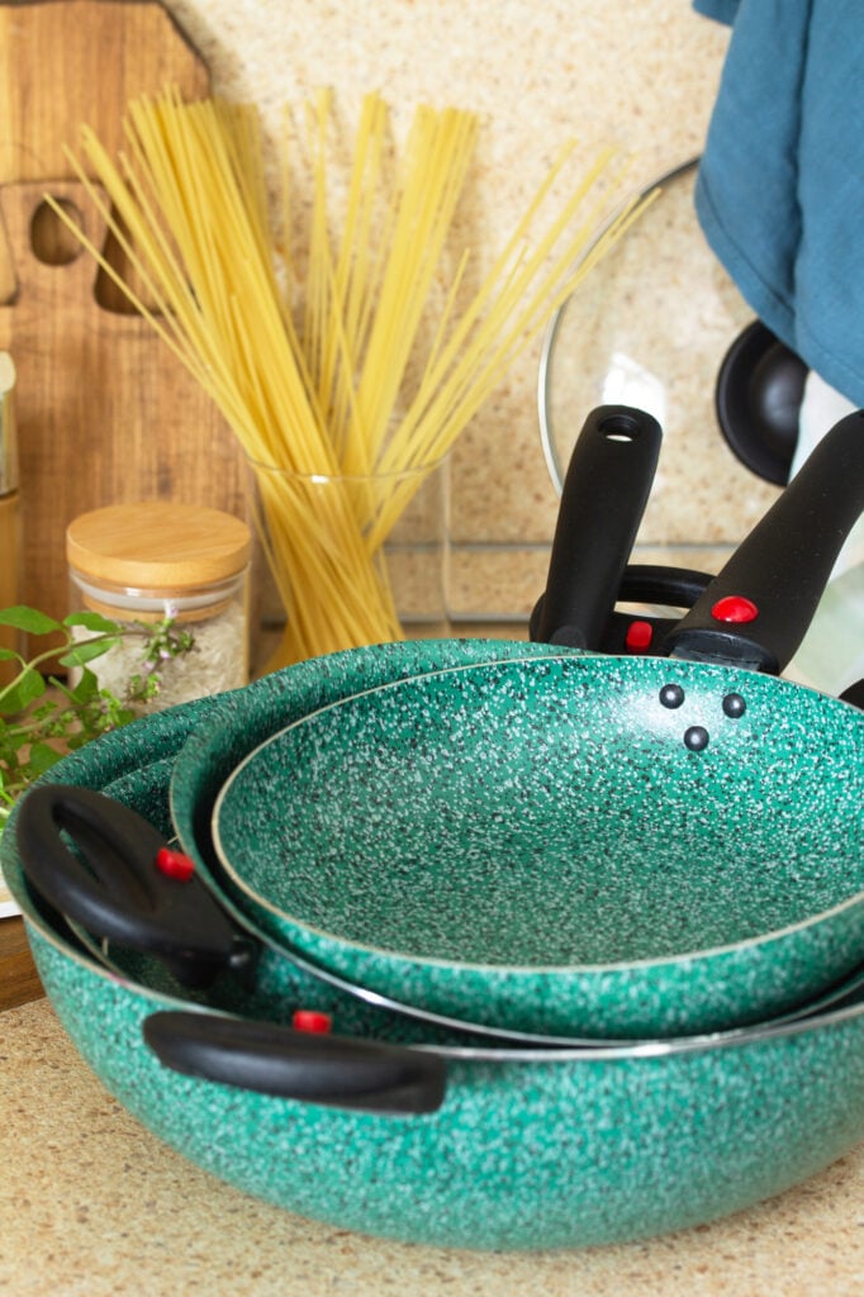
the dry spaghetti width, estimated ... 23.7 cm
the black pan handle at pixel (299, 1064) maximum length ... 8.7 cm
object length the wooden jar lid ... 8.1 cm
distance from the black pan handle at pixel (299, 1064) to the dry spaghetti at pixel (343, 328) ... 60.1 cm
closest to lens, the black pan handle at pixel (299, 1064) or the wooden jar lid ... The black pan handle
